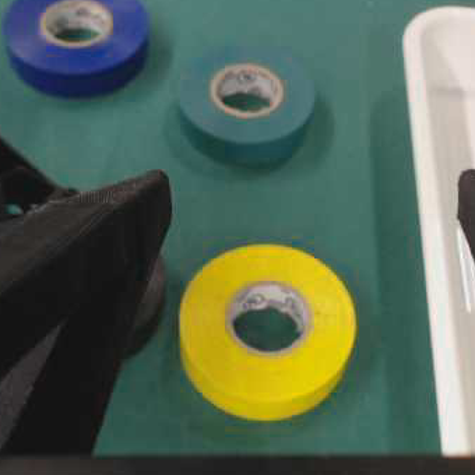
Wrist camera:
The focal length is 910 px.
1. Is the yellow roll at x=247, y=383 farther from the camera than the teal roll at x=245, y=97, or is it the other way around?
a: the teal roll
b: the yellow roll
a
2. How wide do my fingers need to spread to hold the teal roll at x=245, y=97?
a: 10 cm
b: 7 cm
b
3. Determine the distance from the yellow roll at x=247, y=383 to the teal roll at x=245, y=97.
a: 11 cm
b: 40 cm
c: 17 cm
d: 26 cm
c
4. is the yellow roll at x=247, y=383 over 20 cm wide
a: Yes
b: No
b
